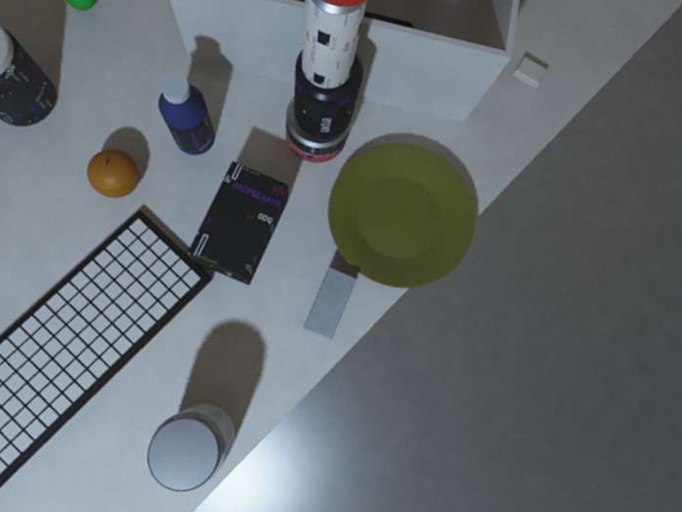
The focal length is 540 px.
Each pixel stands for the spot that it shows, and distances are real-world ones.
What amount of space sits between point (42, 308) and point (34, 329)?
0.027 metres

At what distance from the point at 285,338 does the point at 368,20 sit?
396 mm

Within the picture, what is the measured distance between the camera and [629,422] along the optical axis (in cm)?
166.5

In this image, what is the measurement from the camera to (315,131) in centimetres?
65.8

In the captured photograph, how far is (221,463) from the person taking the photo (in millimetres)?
557

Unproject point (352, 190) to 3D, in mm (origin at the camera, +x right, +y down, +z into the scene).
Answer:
(15, -88, 734)

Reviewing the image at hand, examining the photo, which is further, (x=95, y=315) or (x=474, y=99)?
(x=474, y=99)

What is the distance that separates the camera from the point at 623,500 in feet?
5.309

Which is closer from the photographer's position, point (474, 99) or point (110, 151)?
point (110, 151)

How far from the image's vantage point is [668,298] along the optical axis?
1755 millimetres

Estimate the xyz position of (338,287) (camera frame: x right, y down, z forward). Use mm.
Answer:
(-3, 39, 676)

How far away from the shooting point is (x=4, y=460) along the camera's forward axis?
62.8cm

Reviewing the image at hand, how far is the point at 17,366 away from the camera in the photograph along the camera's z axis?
2.117 ft

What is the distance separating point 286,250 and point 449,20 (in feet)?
1.398

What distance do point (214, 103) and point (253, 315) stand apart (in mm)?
299

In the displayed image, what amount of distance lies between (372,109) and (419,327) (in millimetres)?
1002

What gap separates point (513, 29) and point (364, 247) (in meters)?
0.318

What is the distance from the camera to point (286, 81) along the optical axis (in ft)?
2.514

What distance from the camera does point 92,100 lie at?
733 millimetres

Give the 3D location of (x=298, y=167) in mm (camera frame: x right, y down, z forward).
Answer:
(-58, -122, 744)
